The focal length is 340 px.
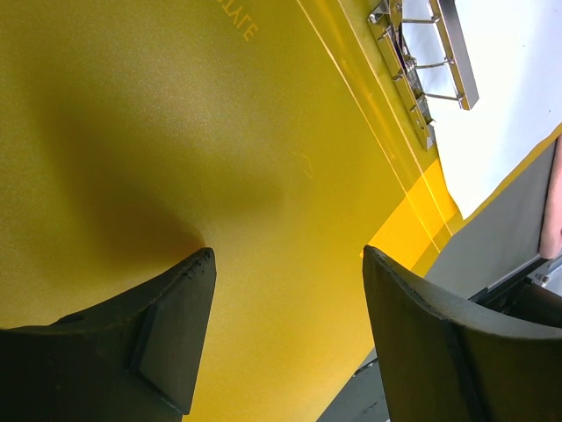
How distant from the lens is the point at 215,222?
0.152m

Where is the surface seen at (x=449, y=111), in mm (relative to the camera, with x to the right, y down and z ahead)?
(102, -62, 212)

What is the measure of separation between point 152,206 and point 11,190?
43 millimetres

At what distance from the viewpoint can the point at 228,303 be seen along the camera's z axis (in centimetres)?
17.6

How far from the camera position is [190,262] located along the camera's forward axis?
0.123 meters

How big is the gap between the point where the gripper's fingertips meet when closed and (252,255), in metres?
0.029

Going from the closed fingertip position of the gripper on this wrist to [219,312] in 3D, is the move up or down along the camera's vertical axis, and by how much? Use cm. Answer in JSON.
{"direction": "down", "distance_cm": 3.2}

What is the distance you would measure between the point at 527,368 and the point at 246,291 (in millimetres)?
143

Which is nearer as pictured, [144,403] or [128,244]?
[144,403]

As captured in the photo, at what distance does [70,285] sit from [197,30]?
103 mm

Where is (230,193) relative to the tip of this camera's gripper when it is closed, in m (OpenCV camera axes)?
(-0.025, -0.027, 0.001)

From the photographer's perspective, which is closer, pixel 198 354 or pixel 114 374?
pixel 114 374

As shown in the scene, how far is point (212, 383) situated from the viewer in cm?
19.4

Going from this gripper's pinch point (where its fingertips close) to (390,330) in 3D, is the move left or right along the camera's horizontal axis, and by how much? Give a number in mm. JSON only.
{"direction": "right", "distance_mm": 32}

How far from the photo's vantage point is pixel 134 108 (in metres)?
0.115

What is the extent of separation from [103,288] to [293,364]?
5.74 inches

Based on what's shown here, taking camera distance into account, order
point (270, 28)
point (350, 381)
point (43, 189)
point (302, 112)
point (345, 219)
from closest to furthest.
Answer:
point (43, 189) < point (270, 28) < point (302, 112) < point (345, 219) < point (350, 381)

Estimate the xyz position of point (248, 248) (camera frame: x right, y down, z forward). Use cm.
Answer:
(-1.8, 1.8, 16.9)

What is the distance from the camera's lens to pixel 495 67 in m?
0.223

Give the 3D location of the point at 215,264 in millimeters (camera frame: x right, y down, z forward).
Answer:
(-33, 25, 161)

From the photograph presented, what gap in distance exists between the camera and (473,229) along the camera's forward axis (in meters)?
0.321

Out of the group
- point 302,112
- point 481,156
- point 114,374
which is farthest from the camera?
point 481,156

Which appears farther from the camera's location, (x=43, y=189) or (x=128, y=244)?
(x=128, y=244)

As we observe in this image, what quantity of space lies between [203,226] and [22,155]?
68mm

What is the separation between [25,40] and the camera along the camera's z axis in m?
0.093

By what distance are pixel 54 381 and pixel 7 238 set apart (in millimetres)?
78

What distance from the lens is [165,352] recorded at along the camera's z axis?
0.091 m
